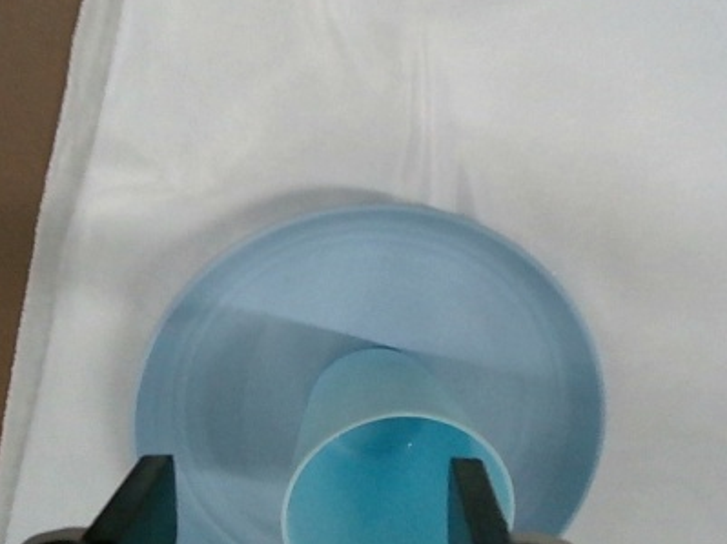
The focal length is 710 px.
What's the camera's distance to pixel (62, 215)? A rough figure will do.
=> That's 28 centimetres.
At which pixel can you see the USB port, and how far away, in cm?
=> I don't see the USB port anywhere in the frame.
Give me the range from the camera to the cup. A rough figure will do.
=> Roughly 28 centimetres from the viewpoint.
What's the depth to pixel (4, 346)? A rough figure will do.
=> Somewhere near 29 centimetres.
